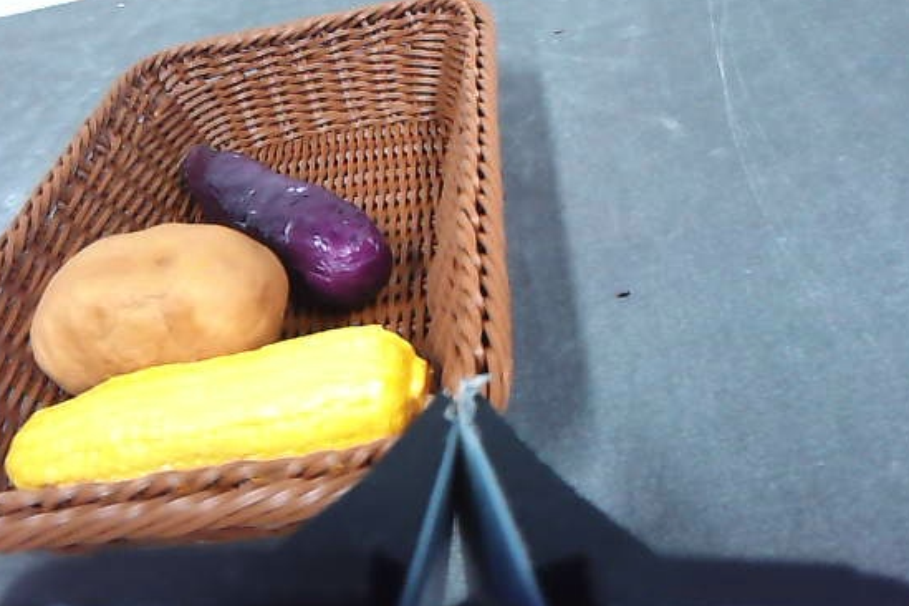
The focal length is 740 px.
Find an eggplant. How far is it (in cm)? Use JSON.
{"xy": [288, 221], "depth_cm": 27.7}
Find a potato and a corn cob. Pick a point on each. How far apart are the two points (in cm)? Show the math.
Potato: at (158, 303), depth ≈ 23.5 cm
Corn cob: at (226, 401), depth ≈ 21.7 cm
Gap in the image plane ≈ 3.8 cm
Depth gap = 23.5 - 21.7 = 1.8 cm
Total distance = √(gap in the image plane² + depth gap²) = √(3.8² + 1.8²) = 4.2 cm
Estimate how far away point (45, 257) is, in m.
0.293
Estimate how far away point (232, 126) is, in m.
0.405
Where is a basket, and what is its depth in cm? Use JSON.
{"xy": [462, 182], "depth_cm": 26.4}
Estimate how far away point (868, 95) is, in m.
0.356
